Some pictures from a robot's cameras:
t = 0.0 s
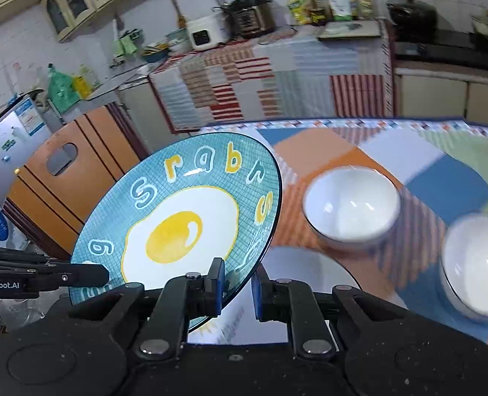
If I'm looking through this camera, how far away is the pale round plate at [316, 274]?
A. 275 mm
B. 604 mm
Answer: A
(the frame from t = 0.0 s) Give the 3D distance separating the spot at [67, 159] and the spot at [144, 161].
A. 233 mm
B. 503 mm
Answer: B
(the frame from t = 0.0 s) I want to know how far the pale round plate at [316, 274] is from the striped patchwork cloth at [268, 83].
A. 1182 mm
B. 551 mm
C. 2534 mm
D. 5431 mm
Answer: A
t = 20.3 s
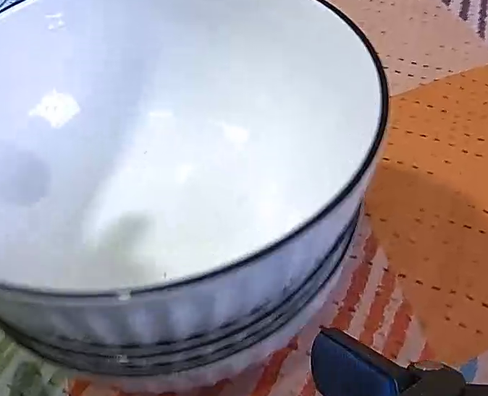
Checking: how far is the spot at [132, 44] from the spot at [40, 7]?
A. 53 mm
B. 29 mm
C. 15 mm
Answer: B
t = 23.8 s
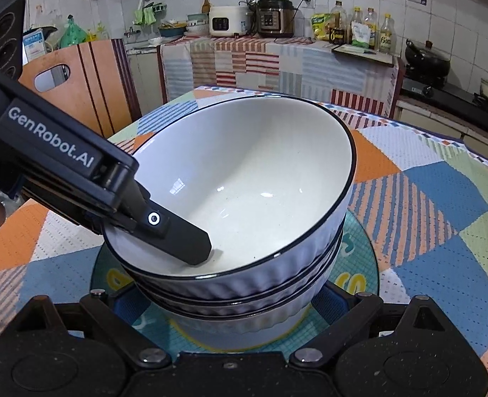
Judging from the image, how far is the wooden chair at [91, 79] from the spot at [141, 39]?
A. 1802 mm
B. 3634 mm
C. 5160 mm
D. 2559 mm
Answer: A
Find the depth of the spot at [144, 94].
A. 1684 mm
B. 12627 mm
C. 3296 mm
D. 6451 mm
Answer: A
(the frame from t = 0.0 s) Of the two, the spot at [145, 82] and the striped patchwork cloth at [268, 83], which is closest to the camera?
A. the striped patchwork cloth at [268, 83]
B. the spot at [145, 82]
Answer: A
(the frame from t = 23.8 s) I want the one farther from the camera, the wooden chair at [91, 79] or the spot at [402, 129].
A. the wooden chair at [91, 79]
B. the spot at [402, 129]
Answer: A
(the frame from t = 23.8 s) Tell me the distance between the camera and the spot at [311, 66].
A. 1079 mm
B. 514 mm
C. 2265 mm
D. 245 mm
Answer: A
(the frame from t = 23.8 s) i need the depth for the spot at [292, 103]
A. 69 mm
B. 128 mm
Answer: B
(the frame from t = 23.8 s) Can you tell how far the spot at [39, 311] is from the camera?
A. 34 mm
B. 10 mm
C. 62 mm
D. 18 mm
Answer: C
